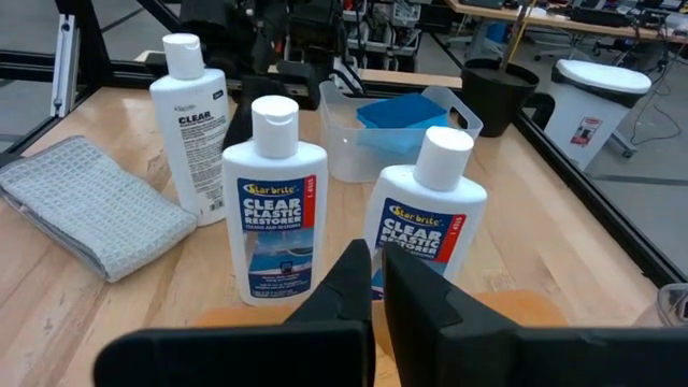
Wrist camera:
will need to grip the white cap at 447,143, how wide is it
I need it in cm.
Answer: I'd say 2.5 centimeters.
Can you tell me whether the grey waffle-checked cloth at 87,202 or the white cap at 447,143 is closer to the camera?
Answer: The white cap is closer.
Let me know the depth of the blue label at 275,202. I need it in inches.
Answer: The blue label at 275,202 sits about 8.8 inches away.
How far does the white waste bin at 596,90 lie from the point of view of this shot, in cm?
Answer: About 173.4 centimeters from the camera.
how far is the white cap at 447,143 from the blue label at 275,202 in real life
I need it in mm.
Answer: Roughly 111 millimeters in a straight line.
